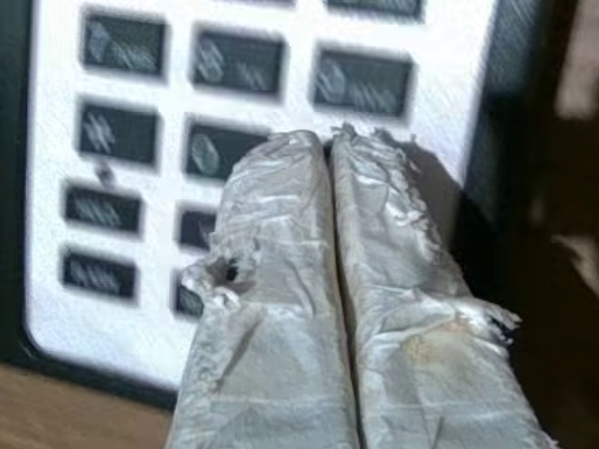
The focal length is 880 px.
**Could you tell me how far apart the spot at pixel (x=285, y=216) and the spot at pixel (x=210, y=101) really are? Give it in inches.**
1.8 inches

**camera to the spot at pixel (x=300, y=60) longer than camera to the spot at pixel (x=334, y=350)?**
yes

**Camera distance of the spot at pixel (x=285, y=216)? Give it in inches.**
4.0 inches

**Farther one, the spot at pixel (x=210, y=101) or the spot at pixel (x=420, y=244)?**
the spot at pixel (x=210, y=101)

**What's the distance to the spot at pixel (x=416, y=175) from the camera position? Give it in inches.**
5.3 inches

